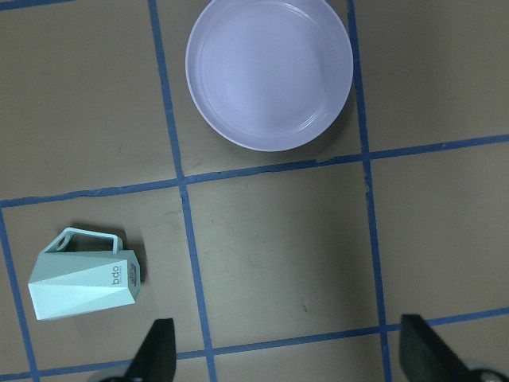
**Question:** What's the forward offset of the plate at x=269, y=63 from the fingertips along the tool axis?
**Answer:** 31.9 centimetres.

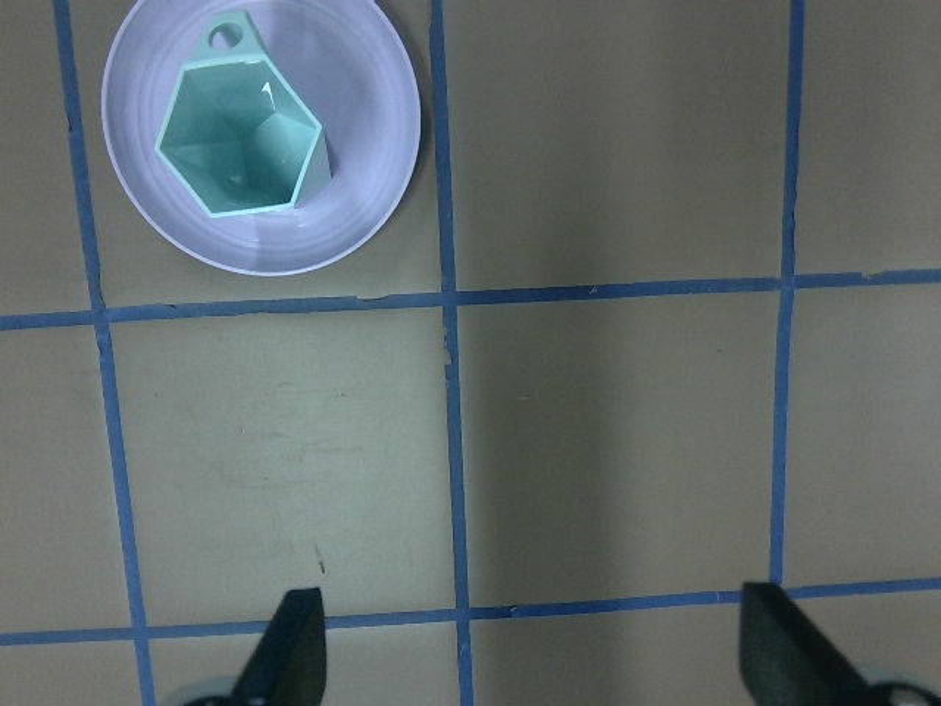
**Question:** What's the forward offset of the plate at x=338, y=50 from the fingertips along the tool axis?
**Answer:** 30.8 centimetres.

